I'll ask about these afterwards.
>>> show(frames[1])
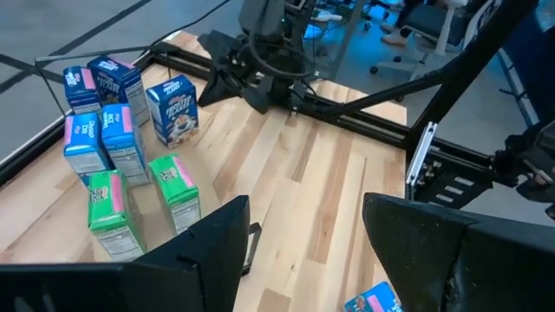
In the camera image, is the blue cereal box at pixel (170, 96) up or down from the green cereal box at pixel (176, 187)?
up
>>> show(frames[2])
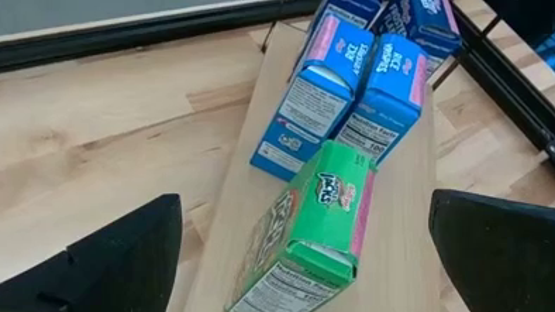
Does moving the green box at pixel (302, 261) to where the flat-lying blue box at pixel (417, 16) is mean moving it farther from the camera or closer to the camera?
farther
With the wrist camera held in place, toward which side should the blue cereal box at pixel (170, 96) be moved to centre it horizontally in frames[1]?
right
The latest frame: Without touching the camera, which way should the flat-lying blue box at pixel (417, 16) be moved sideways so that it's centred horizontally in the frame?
left
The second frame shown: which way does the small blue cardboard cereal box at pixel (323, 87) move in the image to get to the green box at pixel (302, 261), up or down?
down
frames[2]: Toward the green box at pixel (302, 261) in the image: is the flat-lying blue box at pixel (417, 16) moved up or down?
down
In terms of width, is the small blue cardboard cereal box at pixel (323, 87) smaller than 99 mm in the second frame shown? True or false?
true
